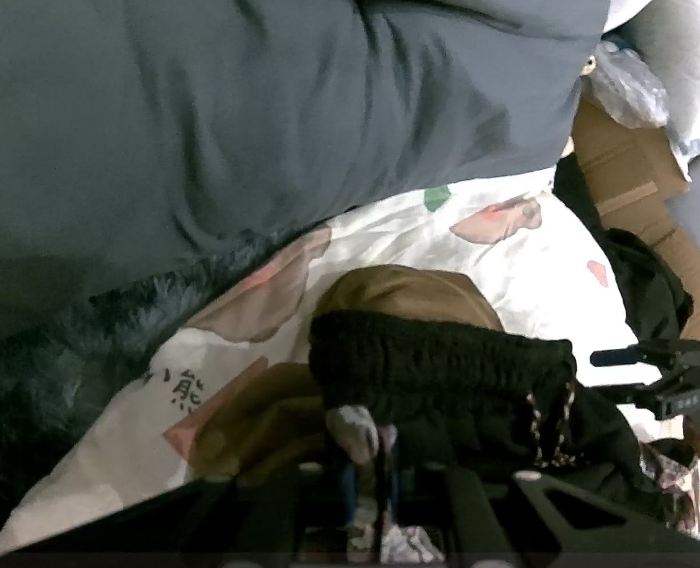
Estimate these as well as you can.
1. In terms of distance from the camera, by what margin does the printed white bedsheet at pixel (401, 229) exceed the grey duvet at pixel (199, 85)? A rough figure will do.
253 mm
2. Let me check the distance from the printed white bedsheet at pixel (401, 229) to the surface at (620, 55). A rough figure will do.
627 mm
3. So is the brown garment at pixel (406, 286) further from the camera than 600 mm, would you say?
no
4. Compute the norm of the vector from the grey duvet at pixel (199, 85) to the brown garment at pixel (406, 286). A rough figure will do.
206 mm
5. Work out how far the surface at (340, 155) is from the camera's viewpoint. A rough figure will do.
298 mm
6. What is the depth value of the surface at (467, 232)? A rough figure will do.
507 mm
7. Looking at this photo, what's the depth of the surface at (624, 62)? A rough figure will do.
605 mm
